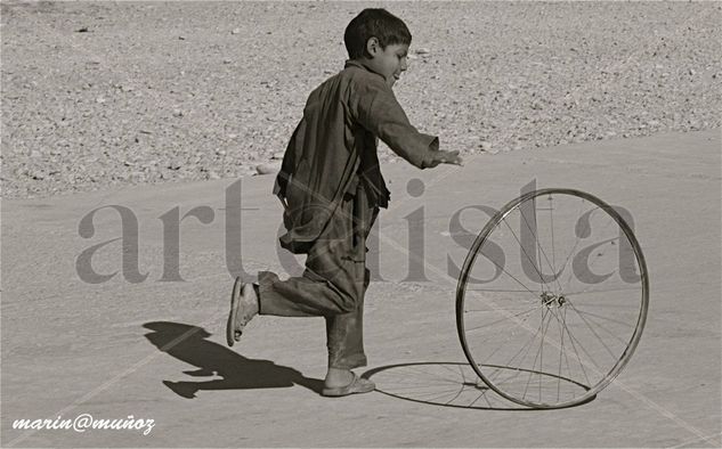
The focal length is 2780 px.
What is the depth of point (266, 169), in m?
19.357
